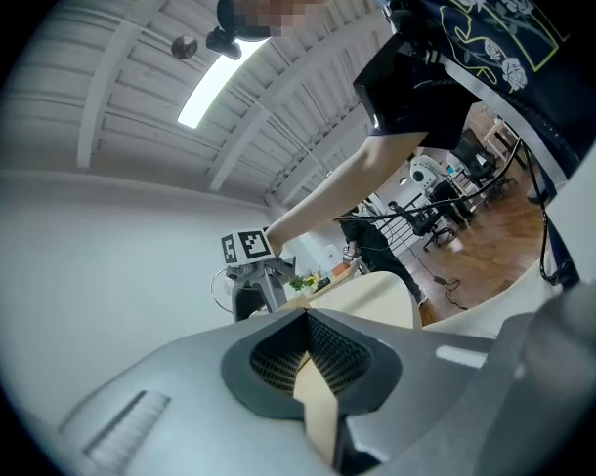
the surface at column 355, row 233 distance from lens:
1.36 meters
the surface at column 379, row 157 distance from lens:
0.20 meters
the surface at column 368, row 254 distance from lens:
1.30 meters
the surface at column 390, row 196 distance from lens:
3.85 meters
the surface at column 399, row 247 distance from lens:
3.19 meters
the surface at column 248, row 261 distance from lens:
0.22 meters
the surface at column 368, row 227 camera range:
1.37 meters
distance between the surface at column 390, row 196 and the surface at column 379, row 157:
4.61 meters
